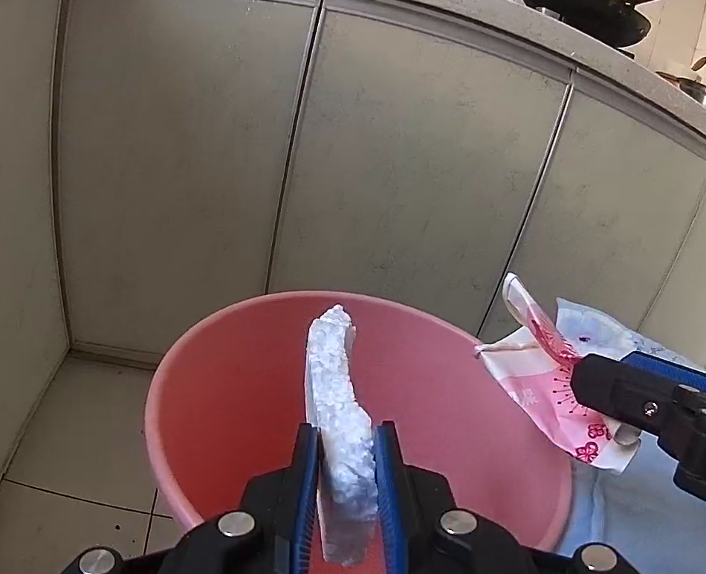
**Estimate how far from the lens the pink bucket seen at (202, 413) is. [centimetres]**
approximately 24.7 centimetres

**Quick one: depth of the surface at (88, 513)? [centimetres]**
approximately 54.7 centimetres

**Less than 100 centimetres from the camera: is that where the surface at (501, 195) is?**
yes

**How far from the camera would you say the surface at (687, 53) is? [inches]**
approximately 42.9 inches

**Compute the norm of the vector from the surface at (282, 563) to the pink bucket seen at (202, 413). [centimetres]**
approximately 19.7 centimetres

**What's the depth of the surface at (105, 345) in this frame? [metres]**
approximately 0.797 metres

